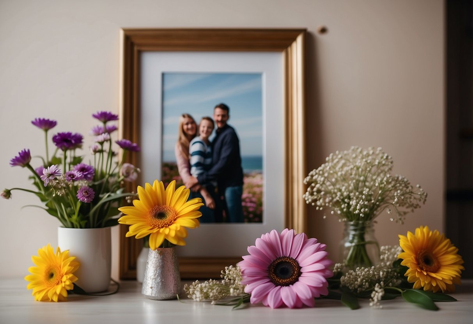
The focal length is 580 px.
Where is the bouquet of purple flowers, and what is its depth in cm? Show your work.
Location: (78, 176)
Edges: (0, 193), (137, 168)
Size in the image = sqrt((137 - 0)^2 + (193 - 168)^2) = 139 px
True size ≈ 17.2 cm
Depth = focal length * true size / size in the image = 580 * 17.2 / 139 = 71.8 cm
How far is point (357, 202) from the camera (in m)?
0.715
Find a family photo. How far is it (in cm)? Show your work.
Location: (215, 142)
Edges: (200, 73), (234, 222)
Size in the image = sqrt((234 - 200)^2 + (222 - 73)^2) = 153 px
True size ≈ 20.7 cm
Depth = focal length * true size / size in the image = 580 * 20.7 / 153 = 78.5 cm
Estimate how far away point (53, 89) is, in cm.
78.4
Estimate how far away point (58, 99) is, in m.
0.783
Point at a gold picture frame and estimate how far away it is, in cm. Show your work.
Location: (291, 117)
Edges: (208, 277), (223, 30)
Size in the image = sqrt((223 - 208)^2 + (277 - 30)^2) = 247 px
True size ≈ 33.4 cm
Depth = focal length * true size / size in the image = 580 * 33.4 / 247 = 78.4 cm
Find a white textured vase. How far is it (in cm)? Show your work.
Location: (89, 255)
Edges: (78, 228), (103, 291)
Size in the image = sqrt((103 - 78)^2 + (291 - 228)^2) = 68 px
True size ≈ 8.2 cm
Depth = focal length * true size / size in the image = 580 * 8.2 / 68 = 69.9 cm
